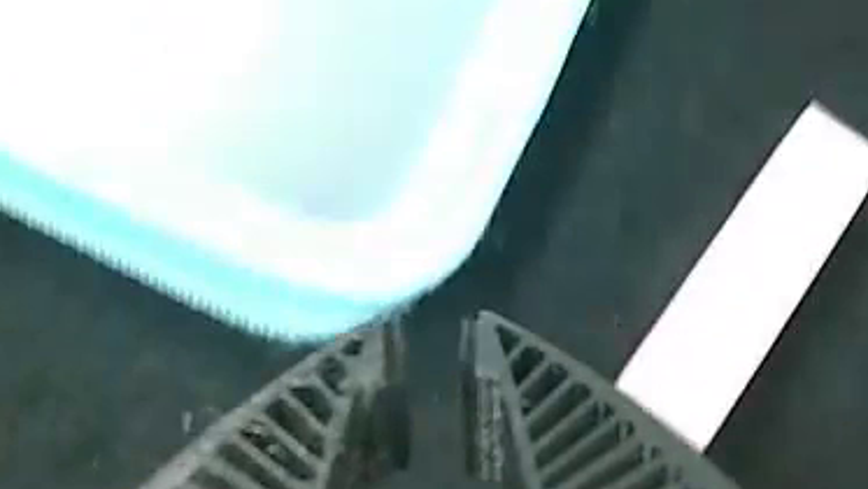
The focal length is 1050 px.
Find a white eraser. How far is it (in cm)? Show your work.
Position in the image: (750, 273)
Edge pixels: (711, 244), (797, 303)
Size in the image = √((797 − 711)² + (303 − 244)²) = 104 px
Actual size ≈ 1.8 cm
Distance from the camera = focal length × actual size ÷ size in the image = 1050 × 1.8 ÷ 104 = 18.2 cm
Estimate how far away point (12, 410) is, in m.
0.168
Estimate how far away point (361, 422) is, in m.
0.115
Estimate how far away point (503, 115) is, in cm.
18.0
